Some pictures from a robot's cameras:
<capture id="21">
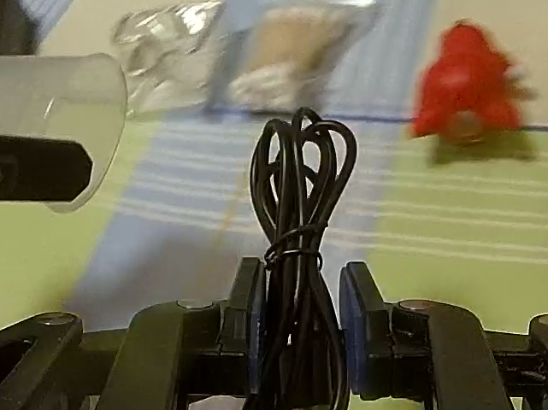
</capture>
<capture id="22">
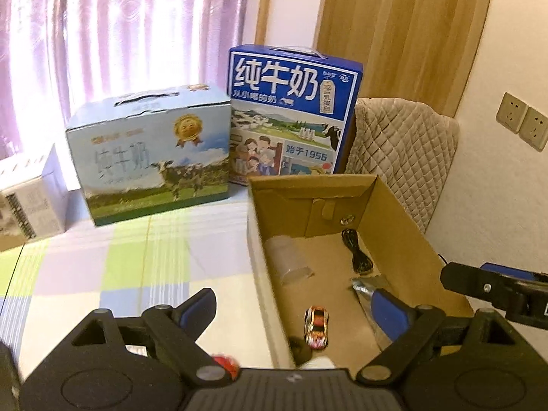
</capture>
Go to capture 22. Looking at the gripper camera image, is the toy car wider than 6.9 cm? No
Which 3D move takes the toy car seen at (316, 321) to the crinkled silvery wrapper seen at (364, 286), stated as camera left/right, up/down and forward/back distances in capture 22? 6.9 cm right, 4.2 cm up, 2.5 cm forward
